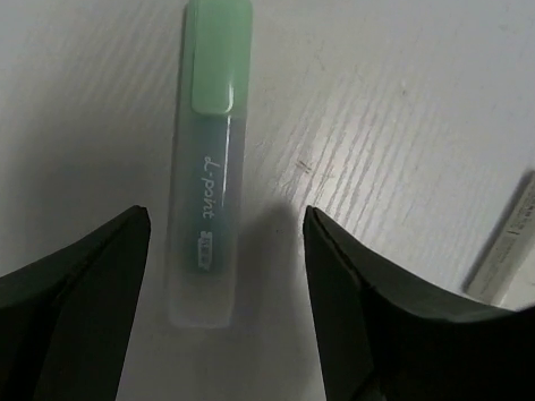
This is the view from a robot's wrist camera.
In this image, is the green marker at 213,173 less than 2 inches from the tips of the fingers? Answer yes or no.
Yes
